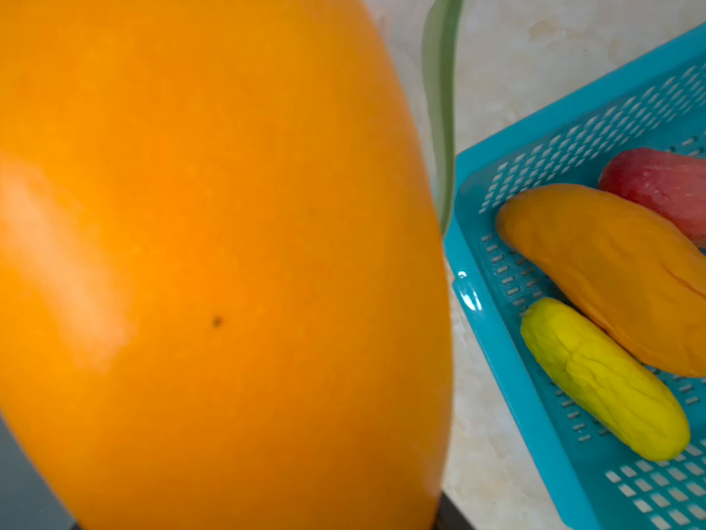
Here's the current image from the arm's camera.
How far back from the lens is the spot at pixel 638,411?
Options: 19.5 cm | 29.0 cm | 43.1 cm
29.0 cm
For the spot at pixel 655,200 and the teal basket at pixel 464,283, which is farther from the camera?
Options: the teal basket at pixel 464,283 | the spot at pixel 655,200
the spot at pixel 655,200
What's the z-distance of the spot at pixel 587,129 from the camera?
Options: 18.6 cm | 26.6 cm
26.6 cm
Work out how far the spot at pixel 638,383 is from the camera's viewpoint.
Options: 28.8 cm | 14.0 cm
28.8 cm
